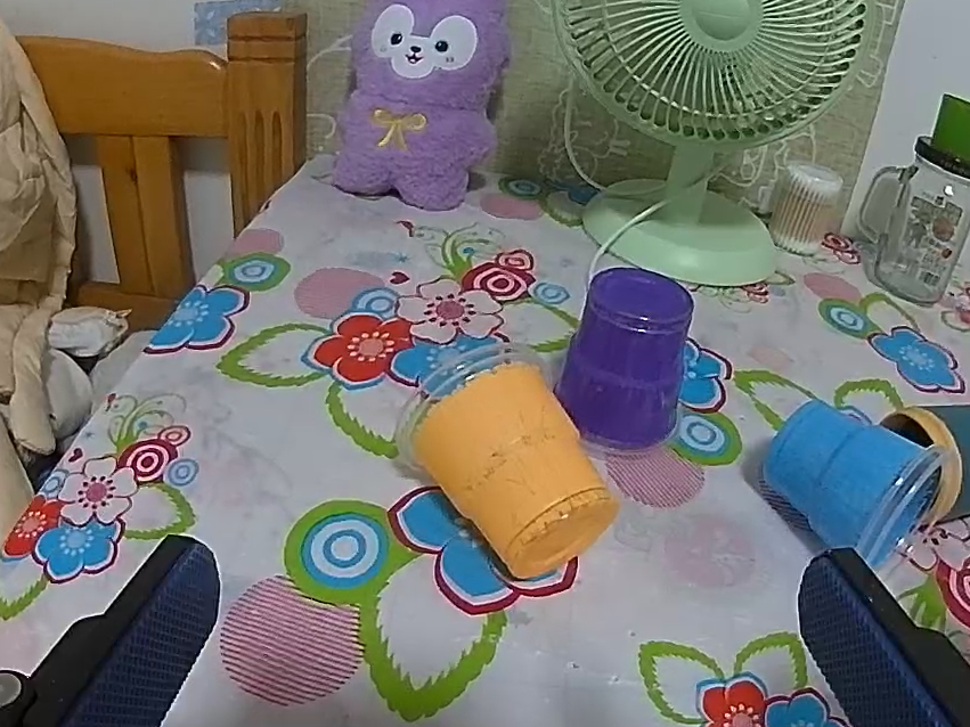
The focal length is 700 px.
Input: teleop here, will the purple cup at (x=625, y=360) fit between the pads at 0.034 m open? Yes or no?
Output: No
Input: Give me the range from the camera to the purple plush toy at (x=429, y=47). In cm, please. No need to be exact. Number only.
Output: 54
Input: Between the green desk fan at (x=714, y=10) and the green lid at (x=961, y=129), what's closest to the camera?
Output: green desk fan
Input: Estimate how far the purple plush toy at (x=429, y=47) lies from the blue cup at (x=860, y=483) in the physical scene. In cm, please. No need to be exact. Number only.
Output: 46
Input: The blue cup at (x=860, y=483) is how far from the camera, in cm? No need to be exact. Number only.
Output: 28
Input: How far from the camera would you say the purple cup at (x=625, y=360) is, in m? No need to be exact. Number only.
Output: 0.34
